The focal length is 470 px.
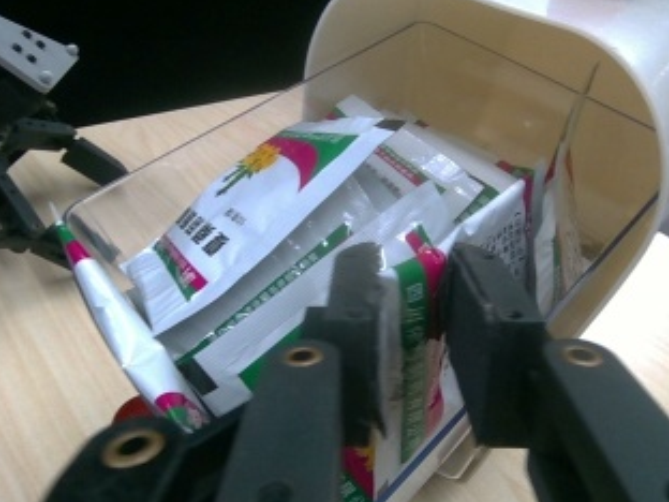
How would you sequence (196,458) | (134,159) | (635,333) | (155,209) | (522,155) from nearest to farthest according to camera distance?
1. (196,458)
2. (155,209)
3. (522,155)
4. (635,333)
5. (134,159)

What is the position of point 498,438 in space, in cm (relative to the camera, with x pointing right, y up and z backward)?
(2.8, -3.2, -7.7)

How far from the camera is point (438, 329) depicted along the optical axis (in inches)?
4.00

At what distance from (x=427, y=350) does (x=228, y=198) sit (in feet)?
0.258

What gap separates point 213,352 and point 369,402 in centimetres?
5.0

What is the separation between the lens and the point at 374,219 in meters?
0.125

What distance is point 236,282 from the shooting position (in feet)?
0.378

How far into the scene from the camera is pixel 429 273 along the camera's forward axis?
96 millimetres

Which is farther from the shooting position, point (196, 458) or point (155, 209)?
point (155, 209)

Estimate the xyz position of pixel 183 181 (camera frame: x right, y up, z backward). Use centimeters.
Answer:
(-5.1, 2.4, -16.2)

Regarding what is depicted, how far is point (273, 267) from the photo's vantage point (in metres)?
0.119

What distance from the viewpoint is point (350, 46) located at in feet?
0.584

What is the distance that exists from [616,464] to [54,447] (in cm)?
24.8

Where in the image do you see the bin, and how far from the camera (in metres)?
(603,89), 0.154 metres

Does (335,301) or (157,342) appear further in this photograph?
(157,342)

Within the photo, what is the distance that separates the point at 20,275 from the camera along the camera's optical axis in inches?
11.71

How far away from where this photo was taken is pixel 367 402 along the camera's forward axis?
0.248 feet

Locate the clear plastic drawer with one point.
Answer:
[119,207]

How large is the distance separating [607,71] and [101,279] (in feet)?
0.546
